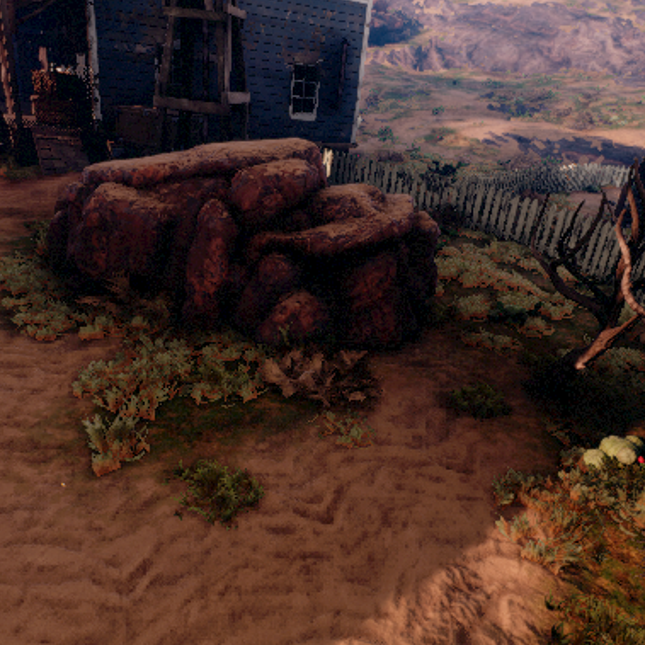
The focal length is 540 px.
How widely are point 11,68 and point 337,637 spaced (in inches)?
575

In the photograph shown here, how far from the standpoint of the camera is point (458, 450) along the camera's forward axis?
4.81 meters

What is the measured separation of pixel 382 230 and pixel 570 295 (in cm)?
214

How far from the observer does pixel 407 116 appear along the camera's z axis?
3707 centimetres

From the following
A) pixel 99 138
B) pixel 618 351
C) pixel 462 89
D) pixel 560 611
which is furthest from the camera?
pixel 462 89

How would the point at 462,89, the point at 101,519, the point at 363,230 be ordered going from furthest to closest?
the point at 462,89
the point at 363,230
the point at 101,519

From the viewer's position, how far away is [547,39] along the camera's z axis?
159 ft

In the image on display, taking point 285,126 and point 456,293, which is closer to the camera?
point 456,293

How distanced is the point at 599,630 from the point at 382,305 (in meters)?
4.00

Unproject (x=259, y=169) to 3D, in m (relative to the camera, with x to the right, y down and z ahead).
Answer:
(-0.72, -1.74, 6.41)

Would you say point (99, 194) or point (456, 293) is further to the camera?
point (456, 293)

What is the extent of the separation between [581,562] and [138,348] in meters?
4.44

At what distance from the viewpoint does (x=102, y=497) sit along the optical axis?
3867 mm

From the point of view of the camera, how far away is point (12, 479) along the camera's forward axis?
3.93m

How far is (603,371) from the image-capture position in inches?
259

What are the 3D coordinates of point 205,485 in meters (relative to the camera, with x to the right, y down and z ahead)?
(-0.88, 1.23, 4.02)

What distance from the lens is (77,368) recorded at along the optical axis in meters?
5.44

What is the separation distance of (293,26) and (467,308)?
12132 mm

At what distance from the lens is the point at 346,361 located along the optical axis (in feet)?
18.2

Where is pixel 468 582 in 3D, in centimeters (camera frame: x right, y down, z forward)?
(97, 173, 349)

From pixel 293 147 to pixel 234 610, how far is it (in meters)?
5.67

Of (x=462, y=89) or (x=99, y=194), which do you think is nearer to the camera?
(x=99, y=194)

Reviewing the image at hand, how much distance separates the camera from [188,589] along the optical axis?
3.20 m
